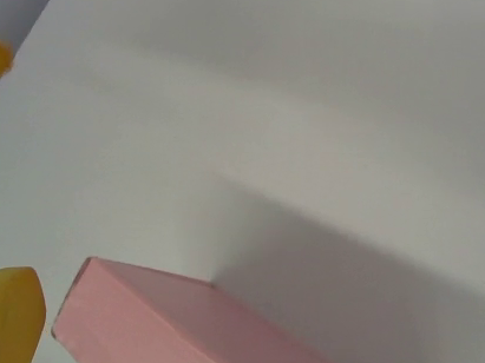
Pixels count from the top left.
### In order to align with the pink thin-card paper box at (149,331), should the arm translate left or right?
left

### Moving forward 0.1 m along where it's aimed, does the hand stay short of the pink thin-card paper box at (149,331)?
no

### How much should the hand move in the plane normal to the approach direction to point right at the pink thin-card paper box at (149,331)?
left: 0.050 m / down: 0.092 m

